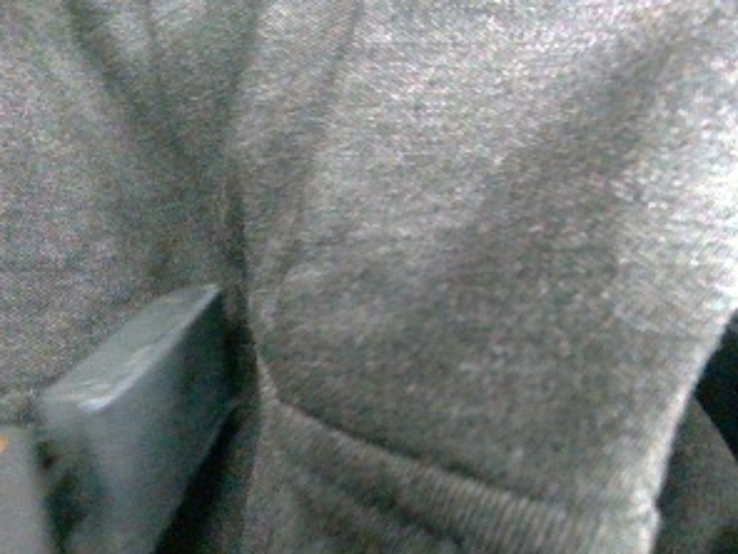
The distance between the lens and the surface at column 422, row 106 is 64 millimetres.
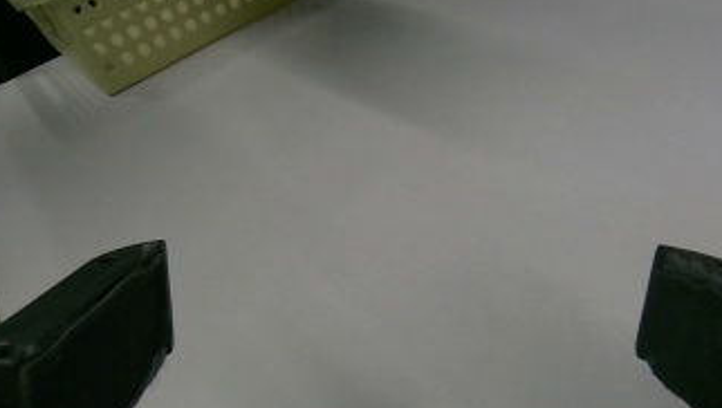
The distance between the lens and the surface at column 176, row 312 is 221 millimetres.
